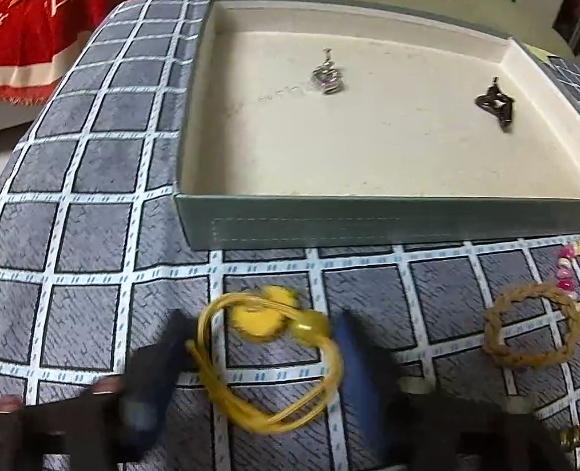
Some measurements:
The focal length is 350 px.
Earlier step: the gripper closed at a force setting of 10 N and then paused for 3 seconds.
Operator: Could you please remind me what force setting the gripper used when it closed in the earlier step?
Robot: The gripper used a force setting of 10 N.
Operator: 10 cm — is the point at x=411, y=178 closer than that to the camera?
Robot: no
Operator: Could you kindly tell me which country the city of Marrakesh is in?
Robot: Morocco
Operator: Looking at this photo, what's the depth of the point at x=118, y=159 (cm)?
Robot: 16.6
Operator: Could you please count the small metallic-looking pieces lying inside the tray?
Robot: There are two small metallic-looking pieces inside the tray.
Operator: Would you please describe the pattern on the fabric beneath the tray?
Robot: White grid lines forming checks
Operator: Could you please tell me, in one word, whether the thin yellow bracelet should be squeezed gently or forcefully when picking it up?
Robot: Gently
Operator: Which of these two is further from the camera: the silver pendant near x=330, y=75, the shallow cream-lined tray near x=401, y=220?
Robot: silver pendant
